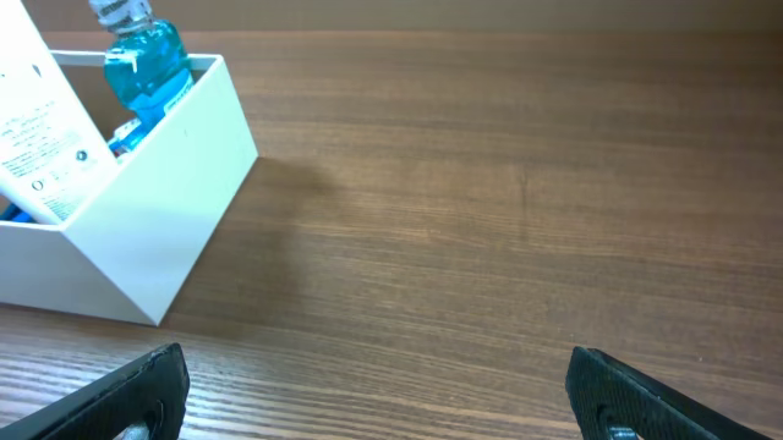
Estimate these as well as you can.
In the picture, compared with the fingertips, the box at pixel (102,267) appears higher.
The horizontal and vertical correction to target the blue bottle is 160mm to the left and 55mm up.
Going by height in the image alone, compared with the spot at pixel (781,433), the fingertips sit higher.
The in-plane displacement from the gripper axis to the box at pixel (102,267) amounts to 160mm to the left and 44mm down.
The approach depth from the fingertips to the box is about 115mm.
